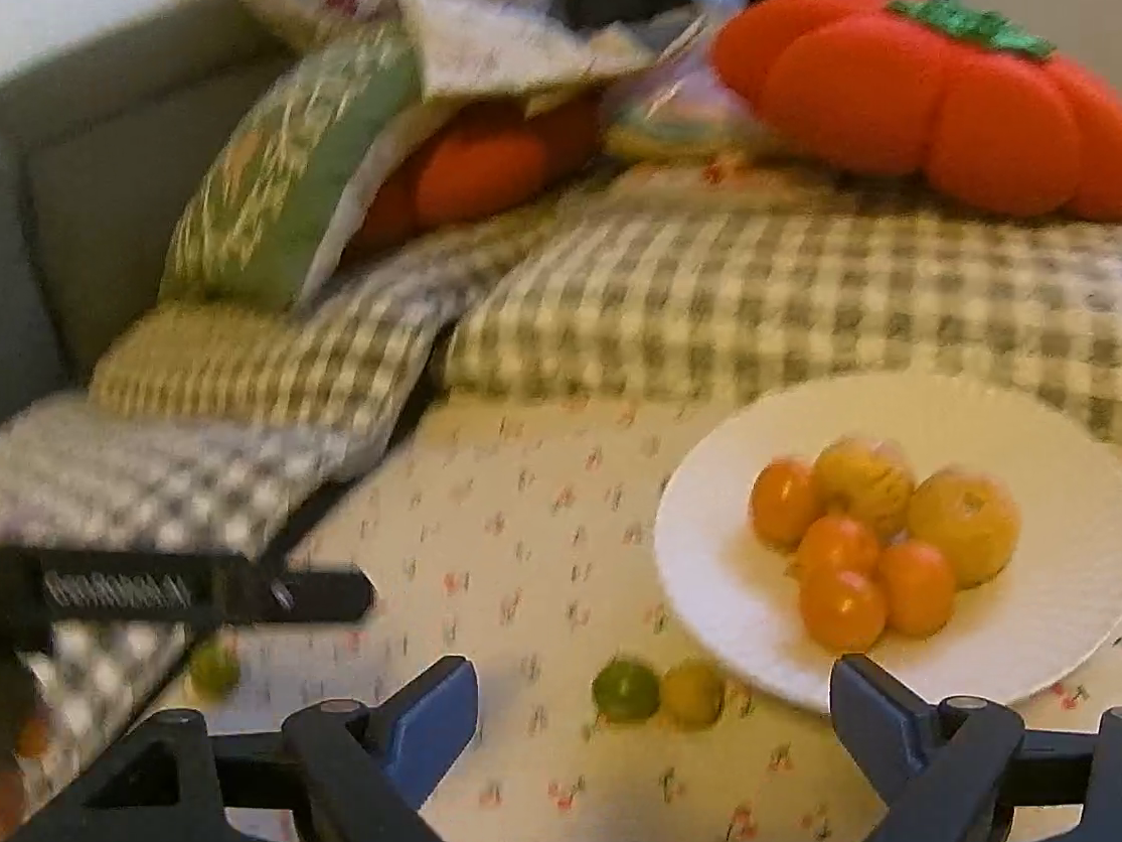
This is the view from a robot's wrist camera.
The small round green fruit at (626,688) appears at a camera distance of 29.5 centimetres.
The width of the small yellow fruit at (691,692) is 2.6 centimetres.
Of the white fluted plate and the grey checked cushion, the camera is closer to the white fluted plate.
